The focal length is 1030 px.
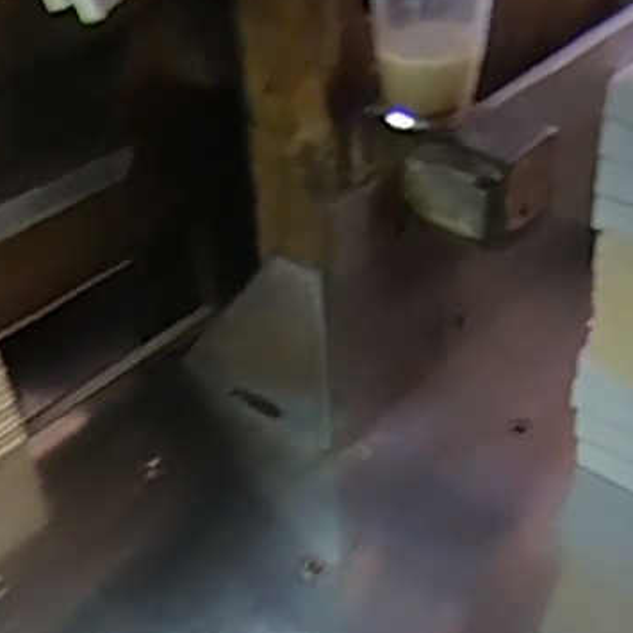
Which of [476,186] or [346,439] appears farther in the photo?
[346,439]

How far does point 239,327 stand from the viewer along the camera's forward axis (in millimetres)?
659

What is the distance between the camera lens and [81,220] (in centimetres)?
74.3

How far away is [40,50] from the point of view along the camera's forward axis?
54.9 cm

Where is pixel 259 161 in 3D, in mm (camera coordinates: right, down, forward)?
(-35, -95, 635)

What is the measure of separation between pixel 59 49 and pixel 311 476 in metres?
0.29

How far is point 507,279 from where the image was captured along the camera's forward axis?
784mm

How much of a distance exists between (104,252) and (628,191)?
15.78 inches

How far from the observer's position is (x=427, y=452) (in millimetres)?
649

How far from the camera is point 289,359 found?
2.085 feet

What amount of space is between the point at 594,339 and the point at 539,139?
11.5 centimetres

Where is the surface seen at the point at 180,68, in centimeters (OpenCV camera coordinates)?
(-7.5, -13.7, 57.8)

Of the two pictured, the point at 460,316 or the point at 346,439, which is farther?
the point at 460,316

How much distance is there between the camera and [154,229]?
74.0 centimetres

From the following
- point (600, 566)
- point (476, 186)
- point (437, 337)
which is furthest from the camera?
point (437, 337)

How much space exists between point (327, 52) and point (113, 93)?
125 millimetres

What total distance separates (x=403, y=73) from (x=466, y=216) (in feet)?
0.28

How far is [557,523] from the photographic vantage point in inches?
24.56

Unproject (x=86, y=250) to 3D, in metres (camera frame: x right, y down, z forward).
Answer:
(-0.166, -0.047, 0.757)

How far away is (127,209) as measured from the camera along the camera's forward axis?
2.408 ft

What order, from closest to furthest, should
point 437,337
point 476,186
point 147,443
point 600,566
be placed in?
point 476,186
point 600,566
point 437,337
point 147,443

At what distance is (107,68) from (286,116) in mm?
102

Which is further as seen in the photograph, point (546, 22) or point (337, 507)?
point (546, 22)
